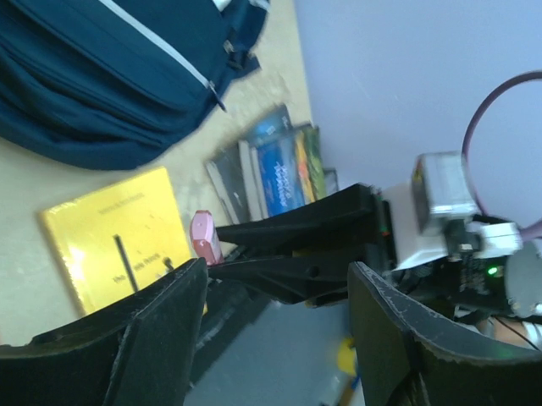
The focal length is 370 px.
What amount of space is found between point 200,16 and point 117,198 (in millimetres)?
235

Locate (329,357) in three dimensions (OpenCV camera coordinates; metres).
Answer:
(0.147, 0.389, 0.909)

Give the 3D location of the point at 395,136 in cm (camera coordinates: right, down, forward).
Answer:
(27.1, -14.4, 77.4)

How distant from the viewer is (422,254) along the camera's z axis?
0.22 metres

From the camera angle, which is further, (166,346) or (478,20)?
(478,20)

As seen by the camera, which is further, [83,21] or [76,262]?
[76,262]

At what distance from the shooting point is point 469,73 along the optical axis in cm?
64.2

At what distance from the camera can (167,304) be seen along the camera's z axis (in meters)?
0.10

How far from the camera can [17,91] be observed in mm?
296

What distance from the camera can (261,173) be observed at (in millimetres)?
570

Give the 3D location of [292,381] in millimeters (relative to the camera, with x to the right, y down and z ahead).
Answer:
(47, 380, 770)

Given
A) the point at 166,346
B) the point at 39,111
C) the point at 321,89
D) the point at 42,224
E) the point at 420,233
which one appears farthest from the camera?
the point at 321,89

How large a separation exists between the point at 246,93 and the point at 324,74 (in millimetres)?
271

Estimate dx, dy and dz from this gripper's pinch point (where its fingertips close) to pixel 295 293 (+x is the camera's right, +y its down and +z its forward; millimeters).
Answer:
(17, 43, 128)

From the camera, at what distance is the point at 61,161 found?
35.0 cm

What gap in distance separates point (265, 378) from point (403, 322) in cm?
67.8

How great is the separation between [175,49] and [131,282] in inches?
10.64

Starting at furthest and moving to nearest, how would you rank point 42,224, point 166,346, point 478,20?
point 478,20 > point 42,224 > point 166,346

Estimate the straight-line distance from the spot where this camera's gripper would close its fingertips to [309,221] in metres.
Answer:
0.12

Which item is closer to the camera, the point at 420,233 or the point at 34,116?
the point at 420,233

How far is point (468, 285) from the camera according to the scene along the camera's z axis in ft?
0.83

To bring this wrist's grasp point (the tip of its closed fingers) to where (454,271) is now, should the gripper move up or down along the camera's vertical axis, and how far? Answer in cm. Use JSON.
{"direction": "down", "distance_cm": 2.5}

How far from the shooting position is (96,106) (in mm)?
353

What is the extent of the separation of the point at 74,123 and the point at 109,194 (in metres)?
0.10

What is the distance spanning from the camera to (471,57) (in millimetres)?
629

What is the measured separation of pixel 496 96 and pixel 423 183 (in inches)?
21.95

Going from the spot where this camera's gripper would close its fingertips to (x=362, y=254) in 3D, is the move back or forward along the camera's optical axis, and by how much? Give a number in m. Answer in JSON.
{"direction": "forward", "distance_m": 0.081}
